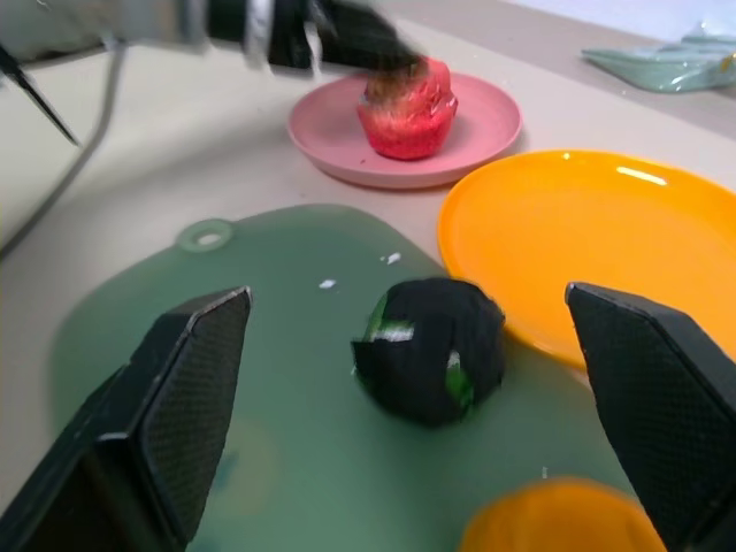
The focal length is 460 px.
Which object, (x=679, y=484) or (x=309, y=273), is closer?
(x=679, y=484)

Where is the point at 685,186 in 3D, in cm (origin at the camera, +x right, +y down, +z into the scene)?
(21.4, -5.8, 29.6)

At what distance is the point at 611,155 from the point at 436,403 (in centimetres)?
25.2

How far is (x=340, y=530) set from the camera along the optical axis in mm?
169

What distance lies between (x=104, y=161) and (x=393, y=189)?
252 mm

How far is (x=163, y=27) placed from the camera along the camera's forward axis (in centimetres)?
28.1

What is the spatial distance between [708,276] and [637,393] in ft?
0.766

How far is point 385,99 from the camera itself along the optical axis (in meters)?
0.329

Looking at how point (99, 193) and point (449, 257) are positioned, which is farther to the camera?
point (99, 193)

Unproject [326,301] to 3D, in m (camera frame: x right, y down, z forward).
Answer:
(-0.020, 0.015, 0.254)

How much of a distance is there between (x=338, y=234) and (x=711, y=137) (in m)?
0.332

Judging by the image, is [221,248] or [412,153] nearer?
[221,248]

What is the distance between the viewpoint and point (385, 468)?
0.609ft

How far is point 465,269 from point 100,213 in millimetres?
264

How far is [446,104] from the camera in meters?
0.345

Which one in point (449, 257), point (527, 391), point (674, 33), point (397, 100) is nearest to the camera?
point (527, 391)

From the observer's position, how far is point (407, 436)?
0.195m

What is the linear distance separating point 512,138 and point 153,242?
275mm

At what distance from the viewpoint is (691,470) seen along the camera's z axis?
0.063 m

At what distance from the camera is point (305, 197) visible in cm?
33.5

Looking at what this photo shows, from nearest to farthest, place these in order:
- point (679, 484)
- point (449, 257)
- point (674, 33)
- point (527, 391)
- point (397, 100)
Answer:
point (679, 484) → point (527, 391) → point (449, 257) → point (397, 100) → point (674, 33)

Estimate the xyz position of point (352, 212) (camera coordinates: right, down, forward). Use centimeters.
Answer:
(-0.7, -4.4, 31.7)

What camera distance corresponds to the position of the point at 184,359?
2.64 inches
